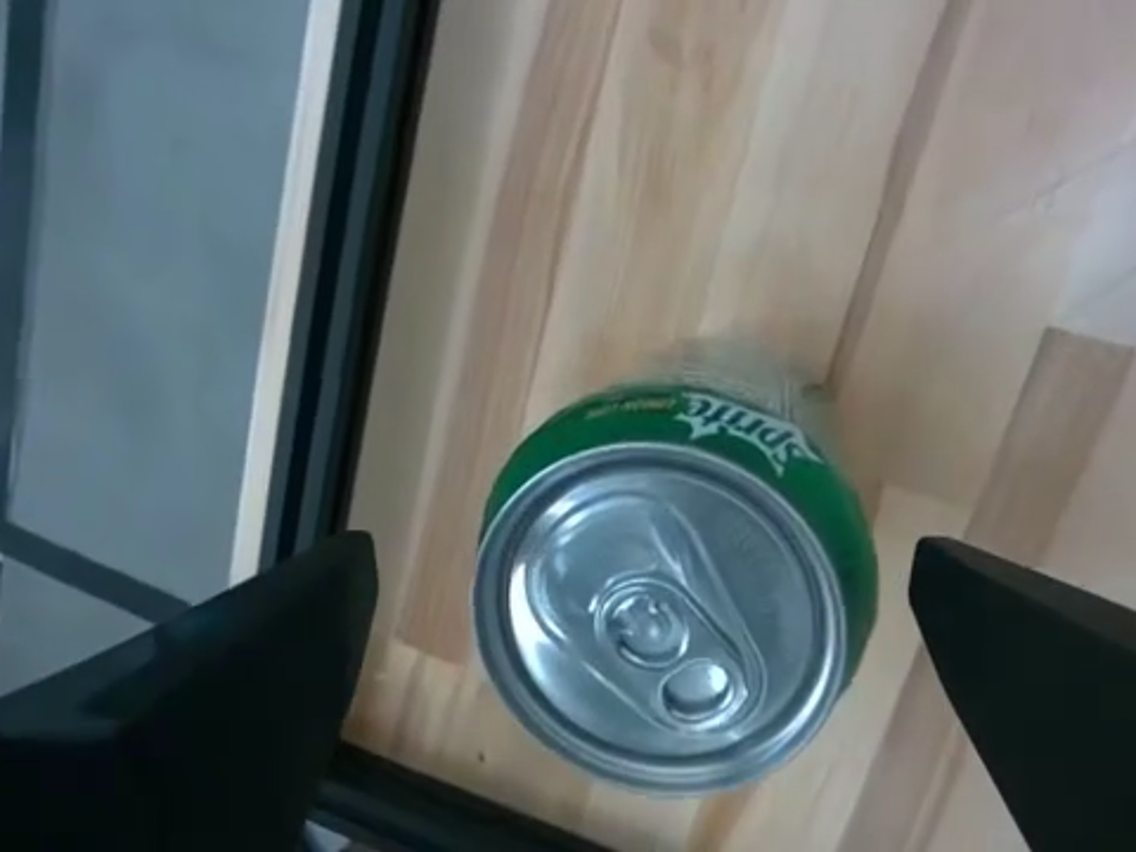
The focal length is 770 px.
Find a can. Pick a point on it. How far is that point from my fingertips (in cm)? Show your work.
Where the fingertips would meet: at (648, 567), depth ≈ 11.0 cm
Can: at (673, 595), depth ≈ 10.5 cm
Forward = object depth - fingertip depth = 10.5 - 11.0 = -0.5 cm
Right of the fingertips ≈ 0.3 cm
Down from the fingertips ≈ 0.3 cm
Straight-line distance = sqrt(forward^2 + right^2 + down^2) = sqrt((-0.5)^2 + 0.3^2 + 0.3^2) = 0.7 cm
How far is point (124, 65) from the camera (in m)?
1.181
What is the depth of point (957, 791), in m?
0.226
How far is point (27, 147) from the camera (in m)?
1.255
